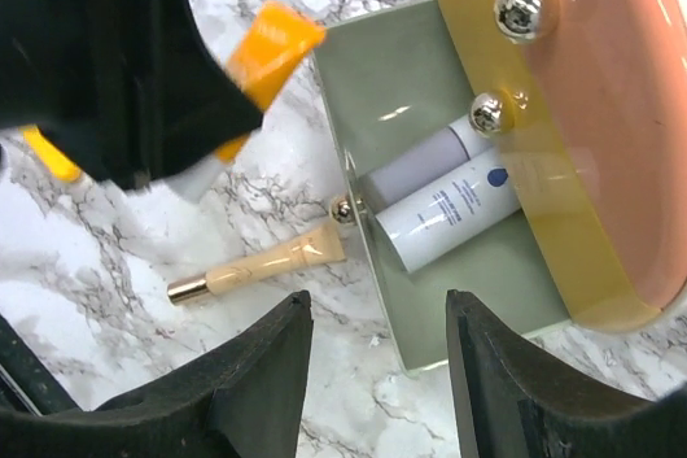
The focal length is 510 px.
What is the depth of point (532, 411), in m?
0.065
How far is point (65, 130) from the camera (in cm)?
19.1
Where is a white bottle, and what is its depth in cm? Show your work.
Location: (469, 199)
Endpoints: (434, 181), (468, 239)
Size in pixels = sqrt((468 - 434)^2 + (239 - 181)^2) = 67 px
True size: about 4.2 cm
Distance = focal length * true size / size in pixels = 510 * 4.2 / 67 = 32.0 cm
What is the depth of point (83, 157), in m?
0.202
